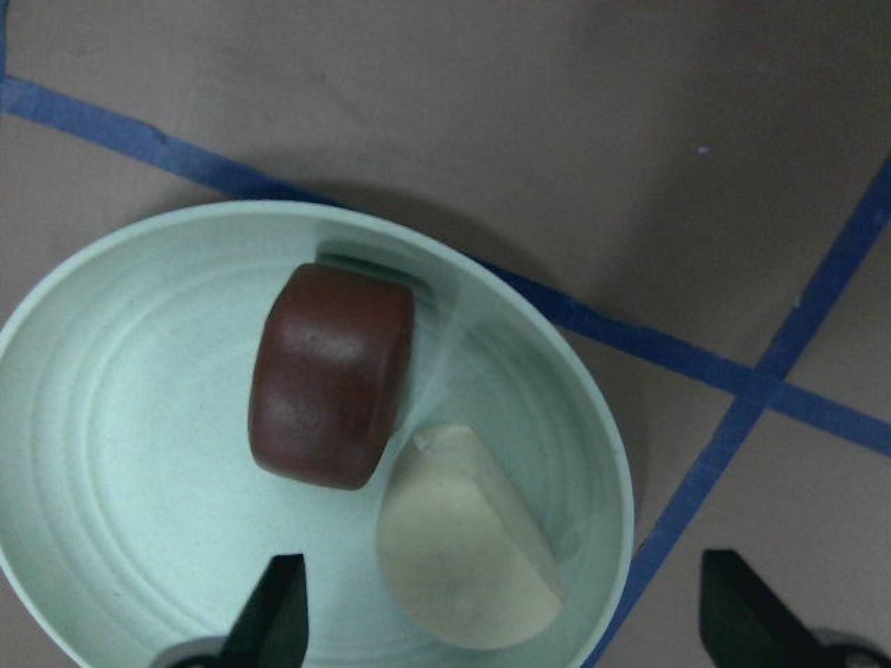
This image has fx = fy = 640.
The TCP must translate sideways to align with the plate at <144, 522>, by 11.8 centimeters left.
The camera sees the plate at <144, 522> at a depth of 22.3 centimeters.
